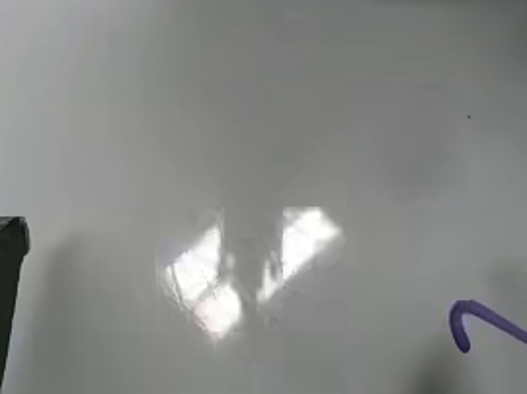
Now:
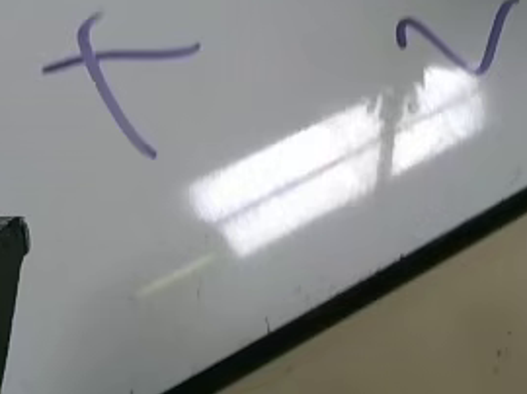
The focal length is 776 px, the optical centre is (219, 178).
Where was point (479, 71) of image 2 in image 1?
out of view
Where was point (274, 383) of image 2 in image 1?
out of view
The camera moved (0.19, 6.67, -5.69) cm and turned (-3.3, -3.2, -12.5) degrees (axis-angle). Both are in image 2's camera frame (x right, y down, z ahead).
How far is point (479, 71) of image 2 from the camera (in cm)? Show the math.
Same point in image 1: out of view, so can't triangulate
Depth ≈ 19.0 cm
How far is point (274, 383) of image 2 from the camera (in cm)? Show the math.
Same point in image 1: out of view, so can't triangulate
Depth ≈ 15.8 cm
